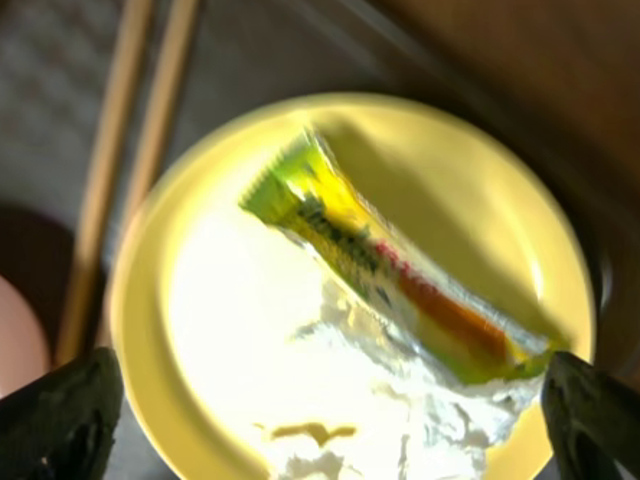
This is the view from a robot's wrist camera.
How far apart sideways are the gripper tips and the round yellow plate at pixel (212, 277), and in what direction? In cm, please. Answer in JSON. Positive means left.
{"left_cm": 4.9}
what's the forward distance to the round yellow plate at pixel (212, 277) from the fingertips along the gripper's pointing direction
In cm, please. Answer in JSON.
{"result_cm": 10.0}
